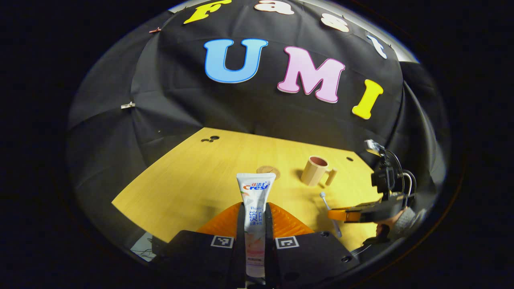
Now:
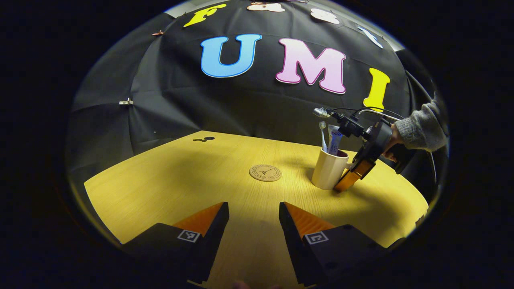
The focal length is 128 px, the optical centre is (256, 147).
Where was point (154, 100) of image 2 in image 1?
[156, 101]
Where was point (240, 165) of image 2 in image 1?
[248, 167]
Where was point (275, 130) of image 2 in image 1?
[272, 130]
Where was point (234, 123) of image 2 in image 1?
[236, 123]
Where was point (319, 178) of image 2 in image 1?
[305, 180]
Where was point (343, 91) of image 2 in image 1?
[335, 100]
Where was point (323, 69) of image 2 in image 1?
[321, 80]
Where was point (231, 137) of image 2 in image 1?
[234, 136]
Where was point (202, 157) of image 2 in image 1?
[217, 159]
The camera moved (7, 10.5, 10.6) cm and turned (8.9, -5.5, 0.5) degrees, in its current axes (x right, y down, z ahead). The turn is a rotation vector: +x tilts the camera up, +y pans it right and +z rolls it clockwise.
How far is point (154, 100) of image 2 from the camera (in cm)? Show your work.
Same point in image 1: (156, 101)
Lens distortion: too large to triangulate
Depth ≈ 55.2 cm
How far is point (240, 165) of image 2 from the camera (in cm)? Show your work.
Same point in image 1: (248, 167)
Lens distortion: small
Corrected for the turn = (248, 167) rotated by (-8.9, 5.5, -0.5) degrees = (261, 188)
Parallax in y = 188 - 165 = 23 px
Pixels from centre = 188 - 147 = 41 px
Depth = (focal length × move down - pixels from centre × move ahead) / parallax = (128 × 10.5 - 41 × 10.6) / 23 = (1344 - 434.6) / 23 = 909.4 / 23 = 39.5 cm
